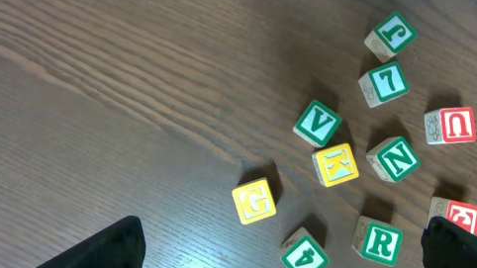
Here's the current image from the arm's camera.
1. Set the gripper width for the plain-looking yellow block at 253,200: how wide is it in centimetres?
3.0 cm wide.
